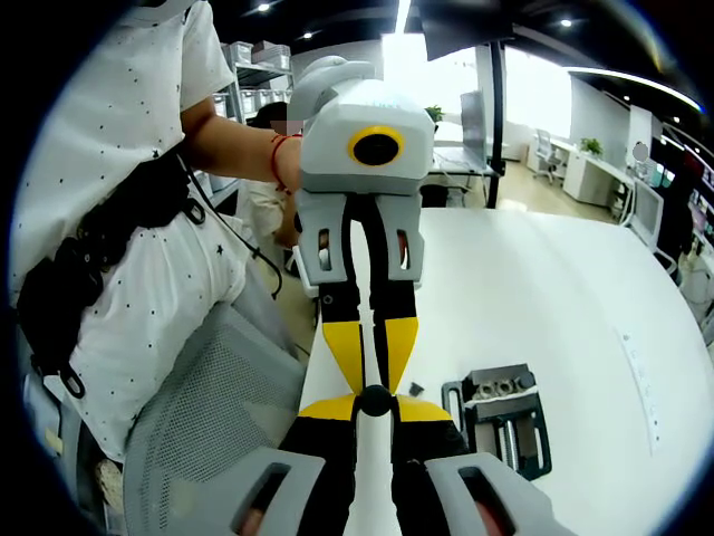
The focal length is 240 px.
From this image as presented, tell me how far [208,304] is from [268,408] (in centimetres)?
15.6

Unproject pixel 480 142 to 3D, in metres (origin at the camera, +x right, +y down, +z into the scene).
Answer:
(0.340, -0.427, 0.565)

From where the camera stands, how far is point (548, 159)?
2.504m

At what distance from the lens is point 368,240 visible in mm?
165

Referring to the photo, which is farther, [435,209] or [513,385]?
[435,209]

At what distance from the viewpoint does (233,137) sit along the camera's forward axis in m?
0.224

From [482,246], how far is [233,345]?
506 millimetres

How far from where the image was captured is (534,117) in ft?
8.659

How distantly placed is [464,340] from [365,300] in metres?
0.176

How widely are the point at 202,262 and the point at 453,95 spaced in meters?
4.314

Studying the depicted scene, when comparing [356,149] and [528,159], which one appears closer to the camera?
[356,149]

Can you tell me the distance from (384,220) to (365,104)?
0.075m

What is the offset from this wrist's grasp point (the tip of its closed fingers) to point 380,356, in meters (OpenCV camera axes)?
(0.004, -0.018, 0.013)

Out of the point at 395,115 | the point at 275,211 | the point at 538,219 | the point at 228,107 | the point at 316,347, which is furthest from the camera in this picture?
the point at 228,107

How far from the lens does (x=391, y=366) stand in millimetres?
132

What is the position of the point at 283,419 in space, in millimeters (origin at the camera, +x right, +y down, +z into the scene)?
(-115, 185, 271)

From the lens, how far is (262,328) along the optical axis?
30.8cm

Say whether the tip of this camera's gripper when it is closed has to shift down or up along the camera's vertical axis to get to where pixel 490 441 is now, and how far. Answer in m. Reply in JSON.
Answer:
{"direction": "down", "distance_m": 0.110}

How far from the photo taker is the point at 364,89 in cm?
9.3

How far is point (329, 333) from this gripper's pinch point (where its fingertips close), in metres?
0.043

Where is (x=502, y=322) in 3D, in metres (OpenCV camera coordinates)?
(0.216, 0.062, 0.334)

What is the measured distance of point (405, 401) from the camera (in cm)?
10.2

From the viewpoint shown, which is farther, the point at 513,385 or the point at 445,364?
the point at 445,364

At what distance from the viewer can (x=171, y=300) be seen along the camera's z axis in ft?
0.471

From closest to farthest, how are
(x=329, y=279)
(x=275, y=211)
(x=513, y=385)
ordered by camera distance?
1. (x=329, y=279)
2. (x=513, y=385)
3. (x=275, y=211)

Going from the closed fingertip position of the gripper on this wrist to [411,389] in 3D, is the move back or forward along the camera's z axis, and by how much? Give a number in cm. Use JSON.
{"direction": "forward", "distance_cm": 14.5}

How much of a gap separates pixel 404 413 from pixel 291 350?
0.350 m
